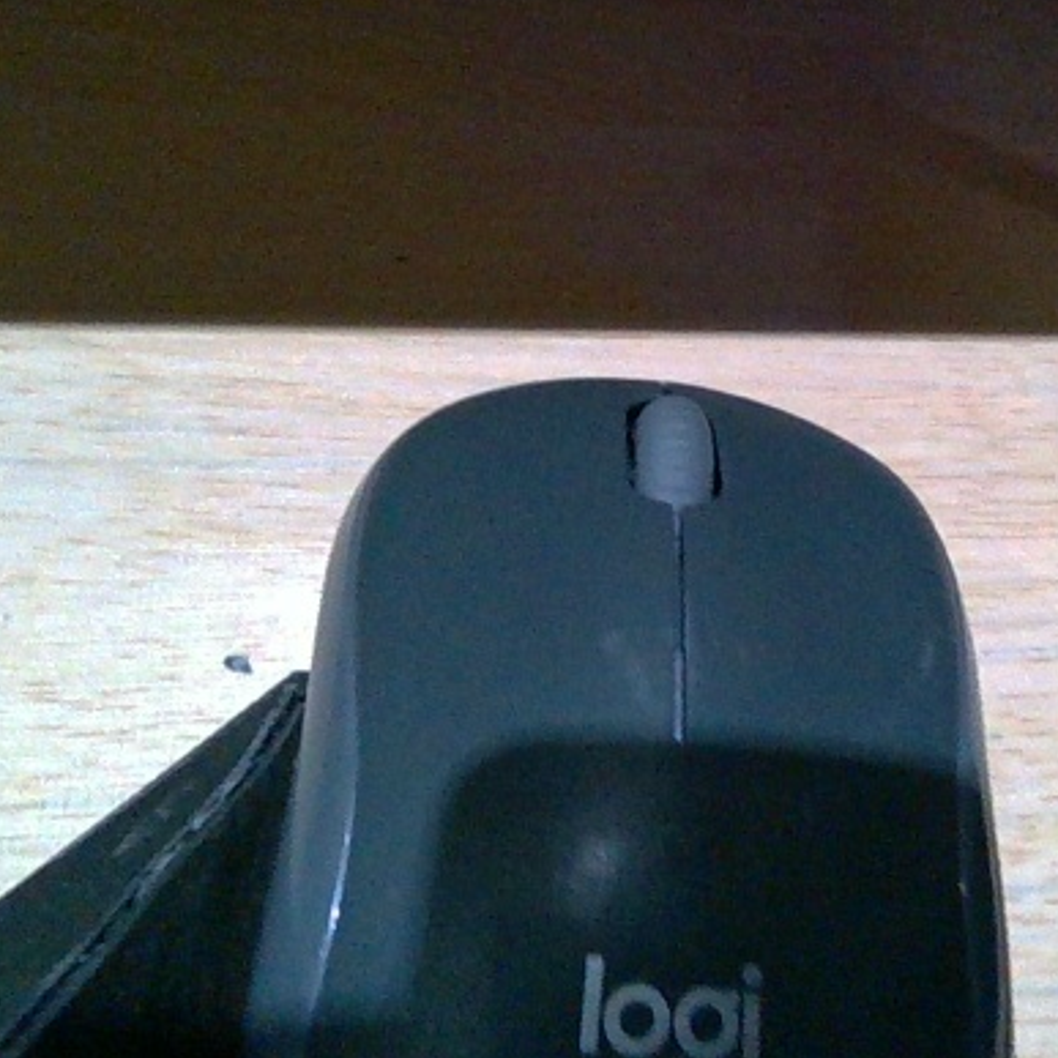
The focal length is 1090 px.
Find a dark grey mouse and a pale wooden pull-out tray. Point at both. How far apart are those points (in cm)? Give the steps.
Dark grey mouse: at (643, 739), depth ≈ 8.0 cm
Pale wooden pull-out tray: at (42, 490), depth ≈ 11.3 cm
Offset across the image ≈ 6.6 cm
Depth offset = 11.3 - 8.0 = 3.3 cm
Straight-line distance = √(offset across the image² + depth offset²) = √(6.6² + 3.3²) = 7.4 cm
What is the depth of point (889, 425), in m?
0.135
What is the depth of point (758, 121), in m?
0.162
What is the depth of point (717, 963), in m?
0.072
